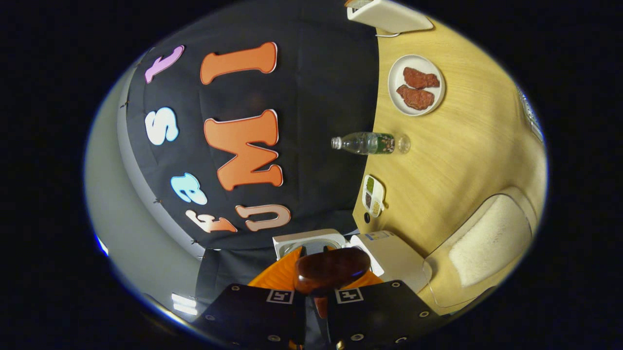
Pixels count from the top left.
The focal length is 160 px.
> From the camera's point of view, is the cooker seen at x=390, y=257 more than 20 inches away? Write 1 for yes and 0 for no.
0
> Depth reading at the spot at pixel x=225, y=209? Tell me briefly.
Around 29.8 inches.
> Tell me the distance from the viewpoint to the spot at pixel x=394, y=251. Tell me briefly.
13.1 inches.
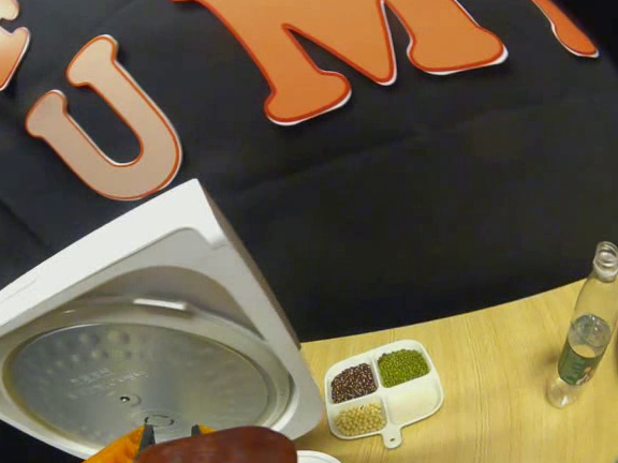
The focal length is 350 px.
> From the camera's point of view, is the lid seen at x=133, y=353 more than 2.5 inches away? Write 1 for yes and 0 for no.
1
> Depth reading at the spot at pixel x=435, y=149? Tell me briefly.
Around 17.5 inches.
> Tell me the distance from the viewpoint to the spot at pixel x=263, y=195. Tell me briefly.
20.7 inches.
